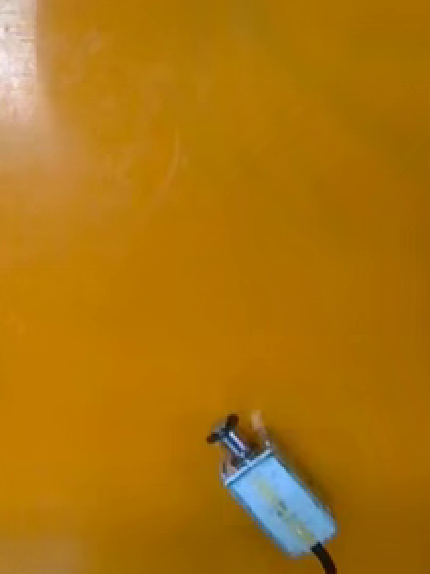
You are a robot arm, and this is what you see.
What is the depth value of the surface at (322, 144)?
Answer: It's 134 mm away.
depth of the surface at (48, 93)
Answer: Maybe 130 mm.
Camera distance of the surface at (24, 247)?
Answer: Depth: 135 mm.
How far off is the surface at (66, 97) from whoever took this picture?
Answer: I'd say 130 mm.
What's the range from the camera to the surface at (34, 527)?
Answer: Around 146 mm.
Camera-to-surface at (22, 430) range?
Answer: 142 mm, roughly.
